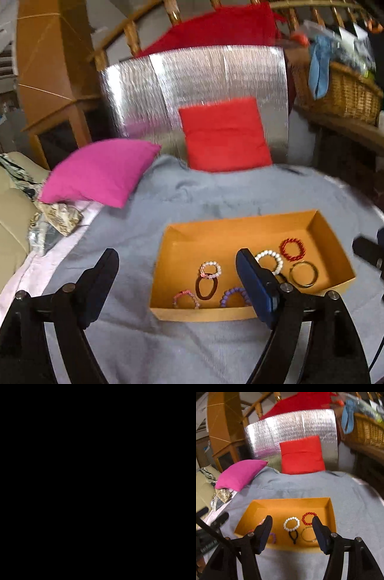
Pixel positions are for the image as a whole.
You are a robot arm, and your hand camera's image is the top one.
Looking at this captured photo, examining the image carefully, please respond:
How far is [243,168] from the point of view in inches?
30.62

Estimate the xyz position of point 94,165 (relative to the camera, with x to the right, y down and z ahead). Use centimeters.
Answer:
(-29.6, -8.6, 49.7)

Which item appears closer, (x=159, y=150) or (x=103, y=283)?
(x=103, y=283)

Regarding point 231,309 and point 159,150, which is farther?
point 159,150

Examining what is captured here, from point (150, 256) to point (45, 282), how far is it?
1.053 feet

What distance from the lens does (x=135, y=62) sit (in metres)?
0.735

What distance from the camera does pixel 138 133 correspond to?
0.956 meters

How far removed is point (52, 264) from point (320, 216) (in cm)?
74.1

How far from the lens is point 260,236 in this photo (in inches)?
15.59

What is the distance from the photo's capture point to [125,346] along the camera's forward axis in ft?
0.682

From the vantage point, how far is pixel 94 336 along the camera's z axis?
217 millimetres

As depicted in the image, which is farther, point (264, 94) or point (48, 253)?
point (264, 94)

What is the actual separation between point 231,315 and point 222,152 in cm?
68.3

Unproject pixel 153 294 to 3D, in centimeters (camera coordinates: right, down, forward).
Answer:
(-6.0, 16.8, 25.8)

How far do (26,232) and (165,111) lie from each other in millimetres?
874

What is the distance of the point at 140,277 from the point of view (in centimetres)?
34.5

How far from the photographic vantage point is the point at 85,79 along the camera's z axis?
2.365 ft
